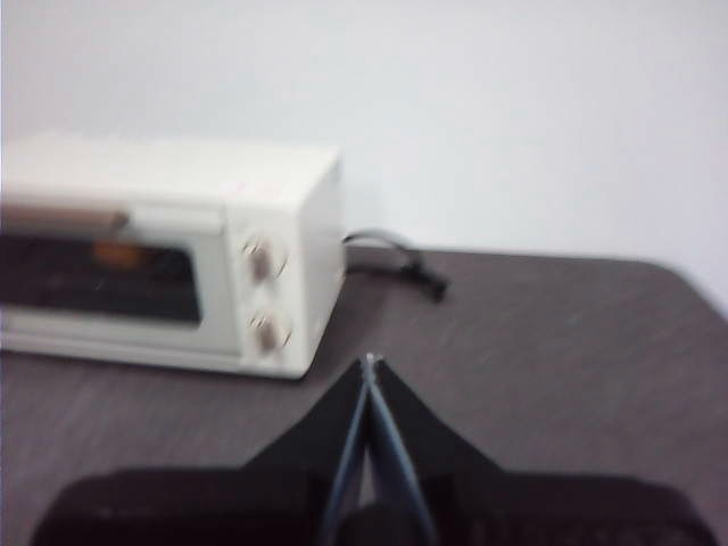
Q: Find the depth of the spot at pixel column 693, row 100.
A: About 70.4 centimeters.
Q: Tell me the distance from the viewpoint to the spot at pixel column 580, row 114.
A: Around 72.4 centimeters.
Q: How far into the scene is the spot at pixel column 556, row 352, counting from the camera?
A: The camera is 58.9 centimeters from the spot at pixel column 556, row 352.
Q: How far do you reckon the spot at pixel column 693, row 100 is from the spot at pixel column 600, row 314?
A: Roughly 32.6 centimeters in a straight line.
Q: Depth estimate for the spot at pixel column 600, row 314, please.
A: About 66.5 centimeters.
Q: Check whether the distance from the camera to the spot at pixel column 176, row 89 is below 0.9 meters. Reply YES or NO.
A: YES
